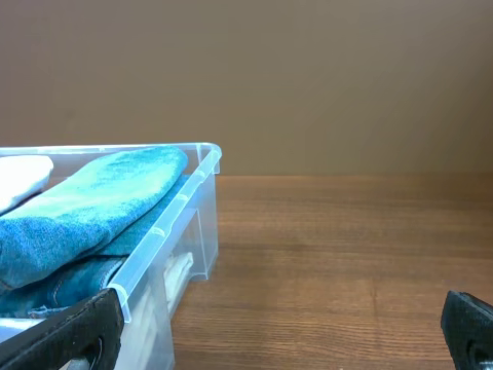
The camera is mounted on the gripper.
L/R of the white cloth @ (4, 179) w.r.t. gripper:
Left.
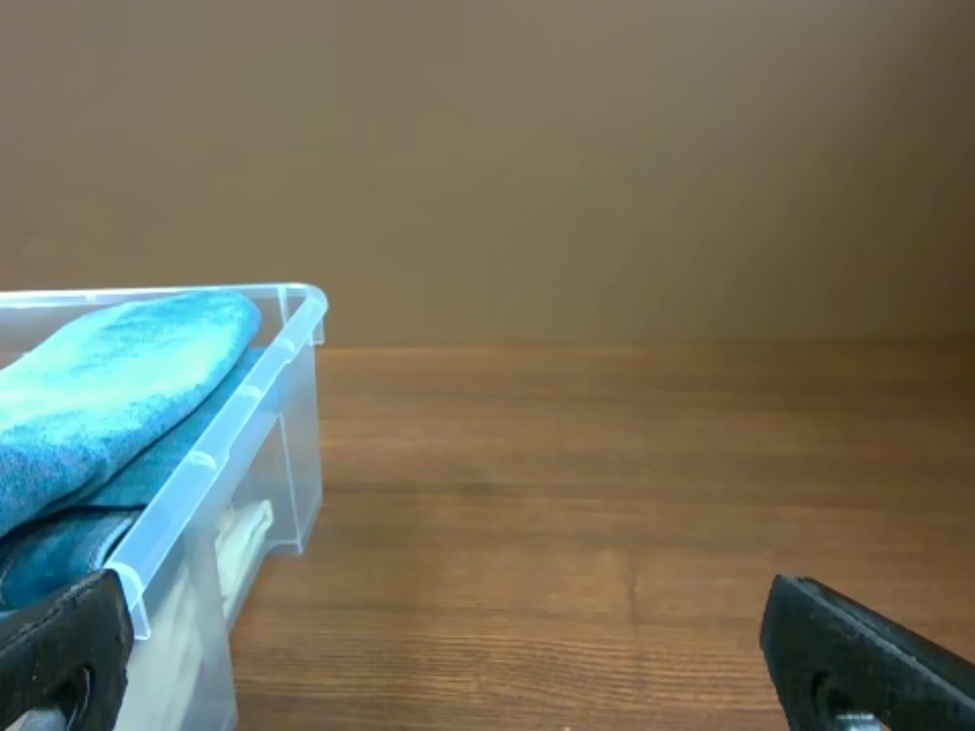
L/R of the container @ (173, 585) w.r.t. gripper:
Left.
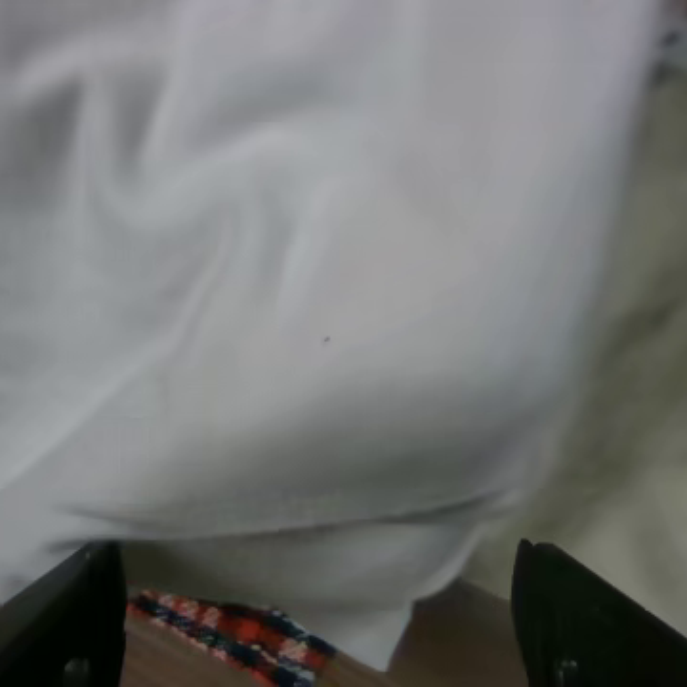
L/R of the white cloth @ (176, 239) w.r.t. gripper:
Left.
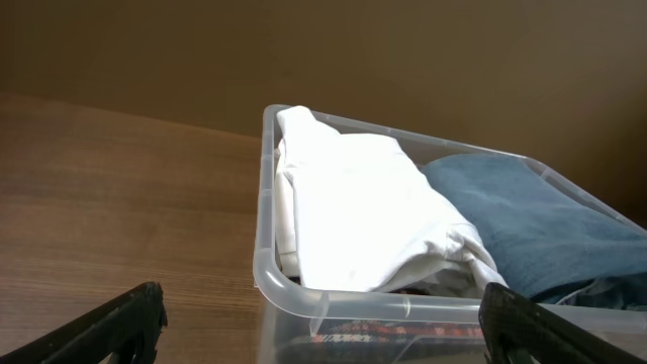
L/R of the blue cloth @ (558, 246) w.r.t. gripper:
Right.
